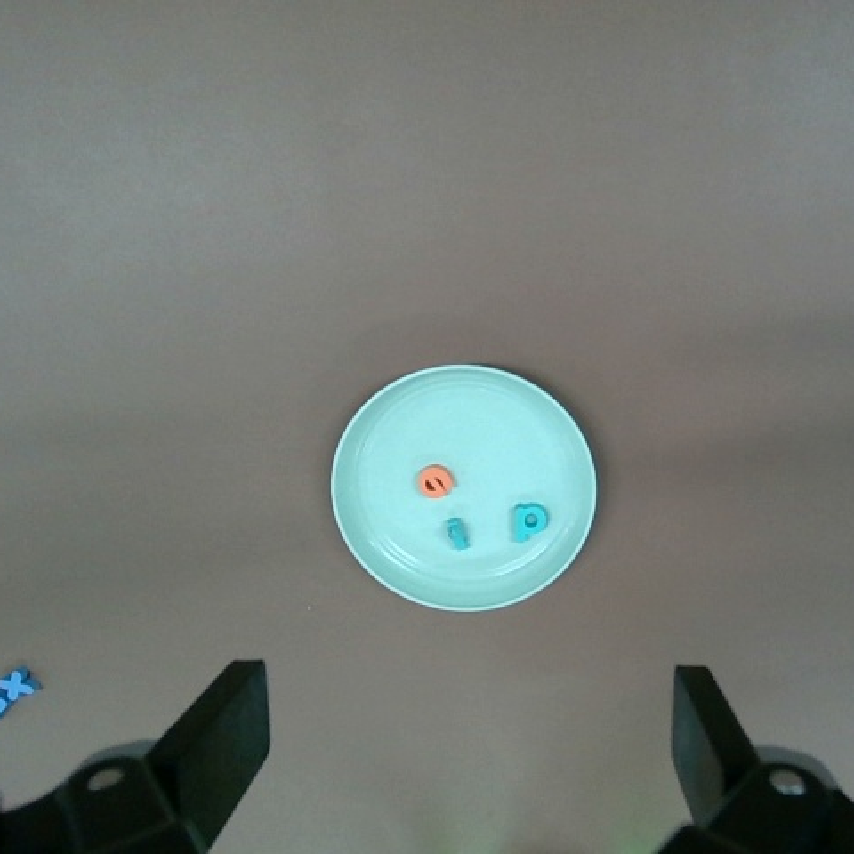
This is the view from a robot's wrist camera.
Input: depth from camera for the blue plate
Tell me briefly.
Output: Somewhere near 0.551 meters.
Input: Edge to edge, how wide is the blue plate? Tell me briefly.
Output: Looks like 0.198 meters.
